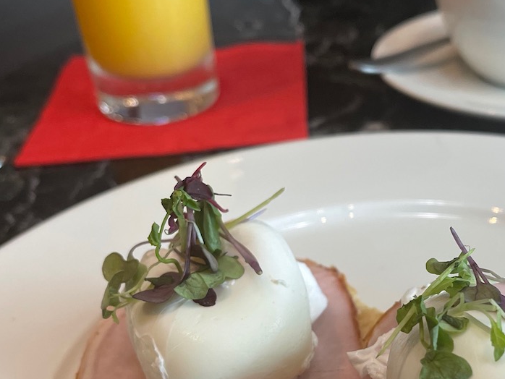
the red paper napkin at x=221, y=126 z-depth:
16.6 inches
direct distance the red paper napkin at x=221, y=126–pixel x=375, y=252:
5.0 inches
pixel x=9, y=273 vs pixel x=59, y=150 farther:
pixel x=59, y=150
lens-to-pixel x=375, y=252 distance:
13.3 inches
